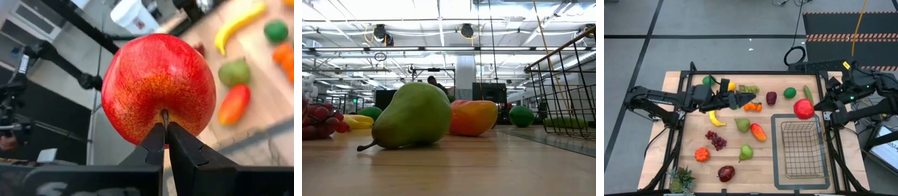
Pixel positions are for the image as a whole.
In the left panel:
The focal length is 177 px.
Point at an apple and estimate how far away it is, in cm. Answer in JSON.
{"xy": [158, 86], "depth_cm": 11.0}
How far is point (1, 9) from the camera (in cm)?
465.3
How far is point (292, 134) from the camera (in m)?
0.377
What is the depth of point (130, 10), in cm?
218.3
